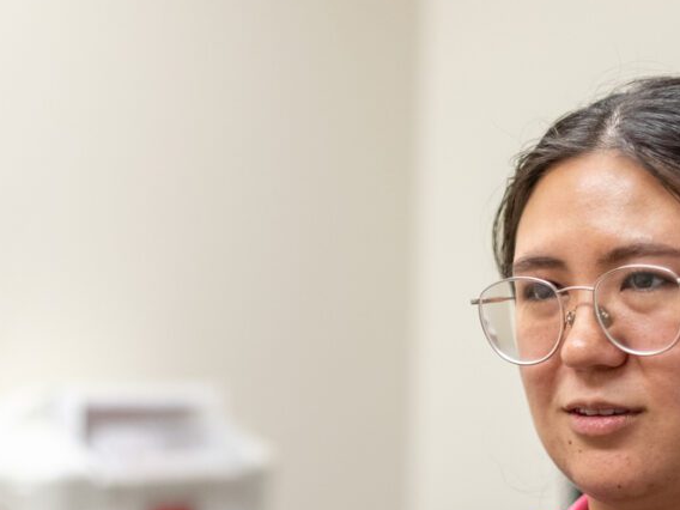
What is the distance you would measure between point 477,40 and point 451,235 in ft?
1.08

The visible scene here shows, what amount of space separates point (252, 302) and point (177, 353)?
0.56 ft

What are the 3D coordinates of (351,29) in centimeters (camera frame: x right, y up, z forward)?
(2, 37, 249)

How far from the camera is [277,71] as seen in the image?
2365 mm

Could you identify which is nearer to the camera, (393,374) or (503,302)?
(503,302)

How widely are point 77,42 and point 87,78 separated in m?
0.05

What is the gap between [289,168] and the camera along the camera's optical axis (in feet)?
7.81

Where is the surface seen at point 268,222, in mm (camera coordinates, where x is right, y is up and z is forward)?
(-112, 51, 2347)

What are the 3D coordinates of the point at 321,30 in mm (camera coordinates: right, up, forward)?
(-29, 363, 2436)

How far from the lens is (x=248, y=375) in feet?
7.54

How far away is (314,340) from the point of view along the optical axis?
241 cm

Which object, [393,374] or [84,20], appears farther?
[393,374]

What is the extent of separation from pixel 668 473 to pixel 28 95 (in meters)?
1.19

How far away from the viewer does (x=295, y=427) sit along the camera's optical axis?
93.1 inches

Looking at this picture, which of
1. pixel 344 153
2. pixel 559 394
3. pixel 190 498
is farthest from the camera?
pixel 344 153

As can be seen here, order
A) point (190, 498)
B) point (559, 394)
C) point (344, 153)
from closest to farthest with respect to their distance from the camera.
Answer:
point (559, 394) < point (190, 498) < point (344, 153)

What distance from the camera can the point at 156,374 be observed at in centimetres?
217

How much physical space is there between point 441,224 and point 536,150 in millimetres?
1286

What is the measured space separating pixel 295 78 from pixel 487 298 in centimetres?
116

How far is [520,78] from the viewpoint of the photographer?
2421mm

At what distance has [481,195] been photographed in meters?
2.49

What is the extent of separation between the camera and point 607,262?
1.16 m

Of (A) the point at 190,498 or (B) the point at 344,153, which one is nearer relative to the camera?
(A) the point at 190,498
